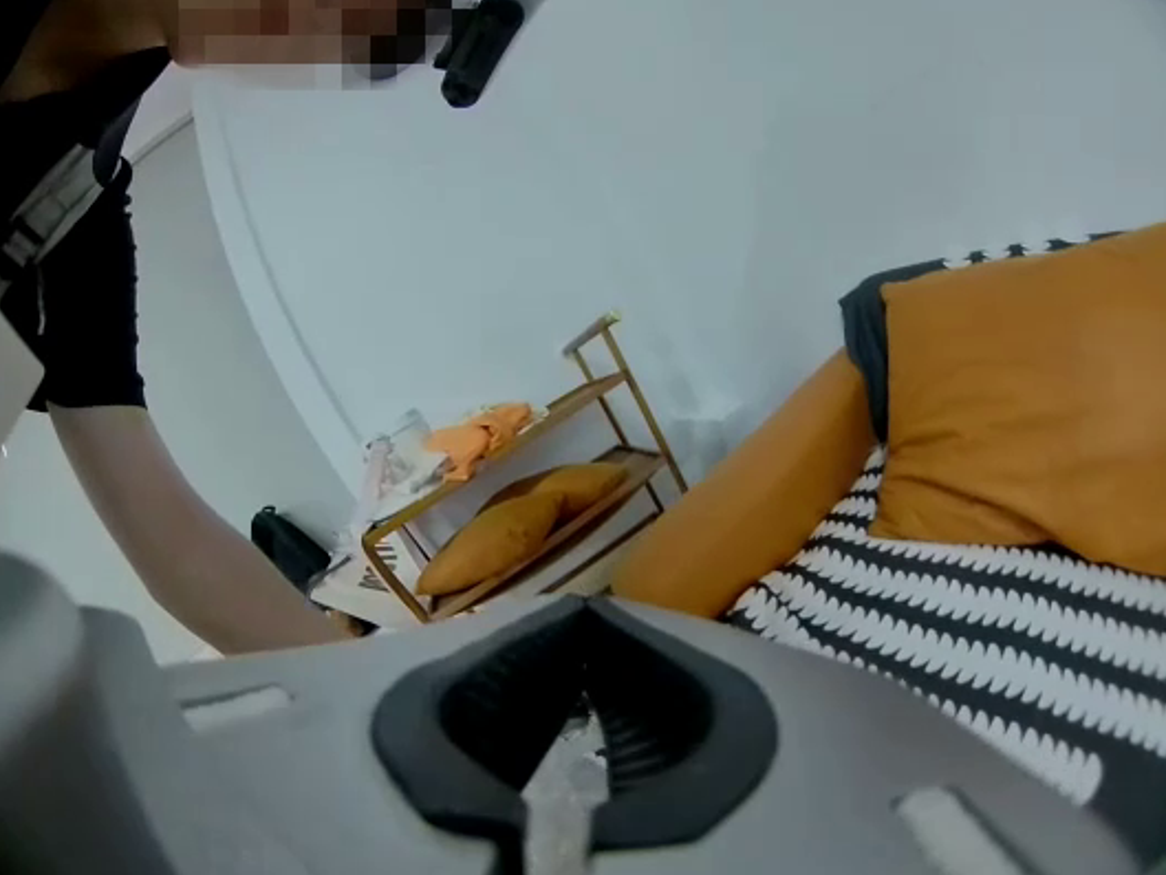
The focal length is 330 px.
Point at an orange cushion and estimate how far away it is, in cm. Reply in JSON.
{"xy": [505, 534], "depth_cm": 62.4}
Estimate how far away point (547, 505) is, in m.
0.698
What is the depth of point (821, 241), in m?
0.541
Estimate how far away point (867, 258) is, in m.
0.479
